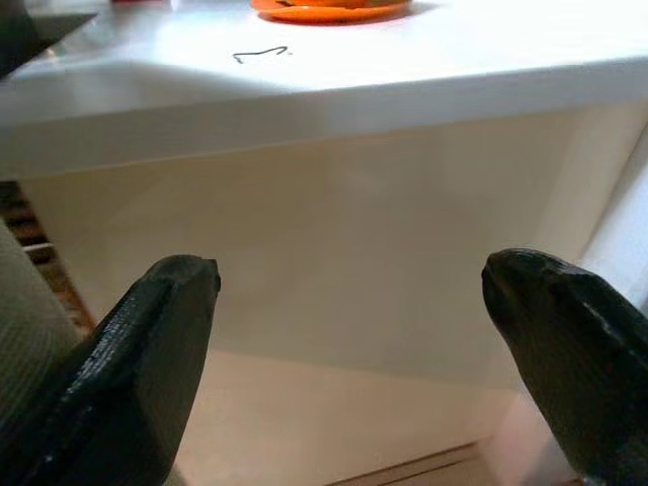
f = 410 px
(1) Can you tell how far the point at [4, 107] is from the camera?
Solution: 26.4 cm
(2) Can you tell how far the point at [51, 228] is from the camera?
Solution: 30.5 cm
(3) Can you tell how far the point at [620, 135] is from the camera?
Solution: 36.9 cm
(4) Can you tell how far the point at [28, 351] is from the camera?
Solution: 7.2 cm
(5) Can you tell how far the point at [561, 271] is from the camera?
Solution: 7.8 cm
